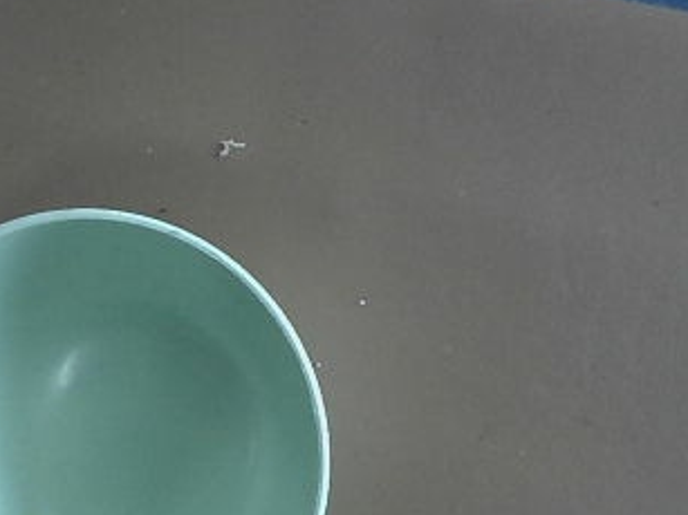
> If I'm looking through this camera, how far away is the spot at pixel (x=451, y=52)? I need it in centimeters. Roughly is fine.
Approximately 33 centimeters
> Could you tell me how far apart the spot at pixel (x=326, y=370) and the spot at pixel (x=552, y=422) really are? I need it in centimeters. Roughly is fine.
Approximately 7 centimeters
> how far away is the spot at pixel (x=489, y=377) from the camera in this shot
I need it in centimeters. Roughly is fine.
Approximately 33 centimeters
